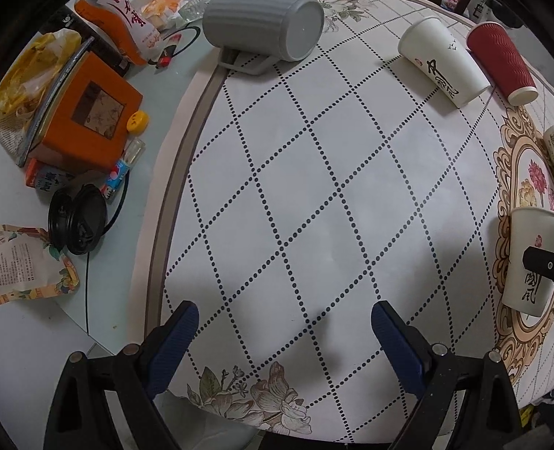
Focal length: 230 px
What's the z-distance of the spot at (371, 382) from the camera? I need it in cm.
The depth is 13.9 cm.

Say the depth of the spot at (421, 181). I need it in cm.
Depth: 15.6 cm.

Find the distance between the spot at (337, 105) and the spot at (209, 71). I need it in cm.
Estimated: 15.4 cm.

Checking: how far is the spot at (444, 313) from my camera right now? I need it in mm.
About 137 mm.

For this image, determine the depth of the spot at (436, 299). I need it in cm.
Roughly 14.0 cm.

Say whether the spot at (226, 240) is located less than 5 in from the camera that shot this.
Nope.

